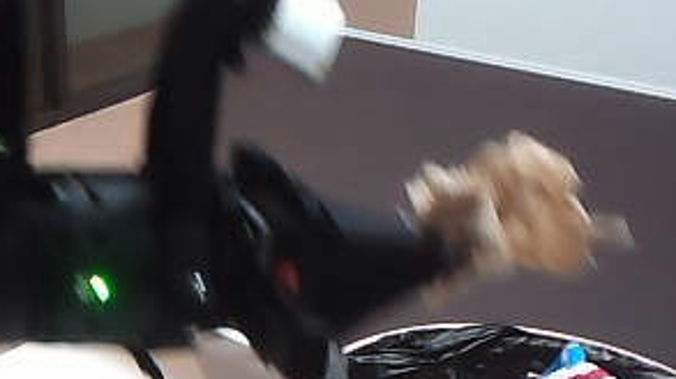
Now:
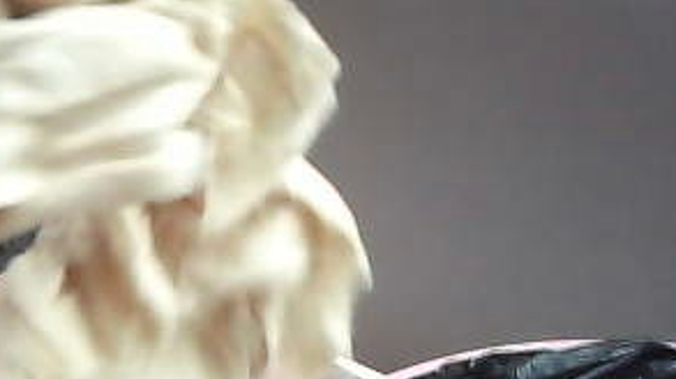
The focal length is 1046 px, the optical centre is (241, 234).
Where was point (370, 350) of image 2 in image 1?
hidden
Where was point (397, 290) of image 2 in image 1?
hidden
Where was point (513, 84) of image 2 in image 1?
[381, 122]
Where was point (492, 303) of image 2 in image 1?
hidden
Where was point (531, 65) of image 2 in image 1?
[396, 110]
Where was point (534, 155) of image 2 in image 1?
[392, 175]
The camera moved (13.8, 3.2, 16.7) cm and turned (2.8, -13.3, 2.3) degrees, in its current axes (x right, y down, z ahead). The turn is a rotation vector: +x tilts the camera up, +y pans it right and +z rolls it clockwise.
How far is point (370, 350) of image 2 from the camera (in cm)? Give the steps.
Match in image 1: hidden, so can't triangulate
Depth: about 82.5 cm
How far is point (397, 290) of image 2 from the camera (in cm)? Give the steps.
Match in image 1: hidden, so can't triangulate
Depth: about 77.4 cm
